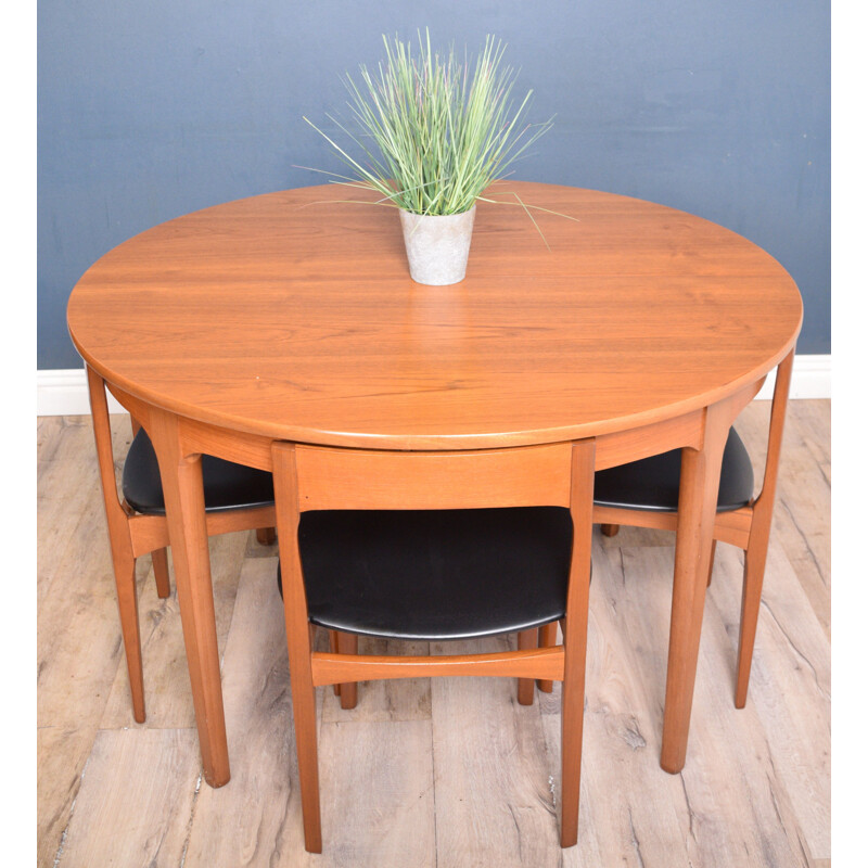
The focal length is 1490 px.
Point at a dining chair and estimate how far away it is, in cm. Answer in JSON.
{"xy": [435, 574], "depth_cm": 247.5}
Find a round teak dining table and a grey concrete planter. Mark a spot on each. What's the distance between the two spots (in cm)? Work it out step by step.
Round teak dining table: at (436, 360), depth: about 236.3 cm
Grey concrete planter: at (437, 245), depth: about 258.6 cm
Difference across the image: about 21.1 cm
Depth difference = 258.6 - 236.3 = 22.3 cm
Distance = sqrt(difference across the image^2 + depth difference^2) = sqrt(21.1^2 + 22.3^2) = 30.7 cm
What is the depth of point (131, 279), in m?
2.687
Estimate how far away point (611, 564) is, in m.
3.352
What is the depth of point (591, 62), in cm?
365.4
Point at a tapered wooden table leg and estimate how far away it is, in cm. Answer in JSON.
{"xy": [192, 589], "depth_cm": 250.3}
